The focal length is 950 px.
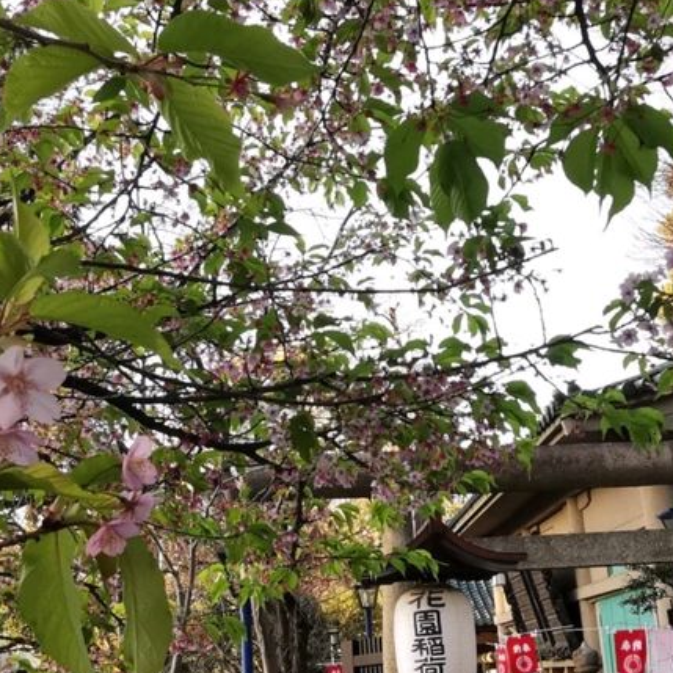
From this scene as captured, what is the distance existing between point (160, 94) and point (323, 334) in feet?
10.5

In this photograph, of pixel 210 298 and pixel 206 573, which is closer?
pixel 210 298

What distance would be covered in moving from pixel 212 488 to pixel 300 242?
1380 mm

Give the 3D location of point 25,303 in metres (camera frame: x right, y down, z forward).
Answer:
(-0.29, -0.03, 0.90)

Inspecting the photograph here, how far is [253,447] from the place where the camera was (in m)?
3.96

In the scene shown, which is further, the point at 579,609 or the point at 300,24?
the point at 579,609

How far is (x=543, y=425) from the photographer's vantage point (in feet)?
34.7

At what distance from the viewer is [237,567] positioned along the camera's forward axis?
599 centimetres

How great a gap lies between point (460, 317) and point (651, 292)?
1.21 m

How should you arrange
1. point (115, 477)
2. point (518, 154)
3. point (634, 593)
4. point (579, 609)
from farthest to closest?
1. point (579, 609)
2. point (634, 593)
3. point (518, 154)
4. point (115, 477)

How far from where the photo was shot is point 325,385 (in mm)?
3760

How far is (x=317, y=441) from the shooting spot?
12.1 feet

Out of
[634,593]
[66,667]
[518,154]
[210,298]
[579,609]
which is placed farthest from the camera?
[579,609]

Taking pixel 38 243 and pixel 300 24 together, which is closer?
pixel 38 243

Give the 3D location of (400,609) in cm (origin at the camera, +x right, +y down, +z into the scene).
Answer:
(44, 185, 644)

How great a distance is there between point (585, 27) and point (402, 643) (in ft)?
16.1

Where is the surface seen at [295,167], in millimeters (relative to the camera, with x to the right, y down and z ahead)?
(-176, -735, 4129)

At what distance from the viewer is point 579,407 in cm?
441

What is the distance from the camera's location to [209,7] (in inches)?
119

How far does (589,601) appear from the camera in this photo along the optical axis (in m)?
14.6

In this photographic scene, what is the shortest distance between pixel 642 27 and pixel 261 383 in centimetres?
229

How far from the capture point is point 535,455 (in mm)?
8161

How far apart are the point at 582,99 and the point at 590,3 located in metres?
1.50
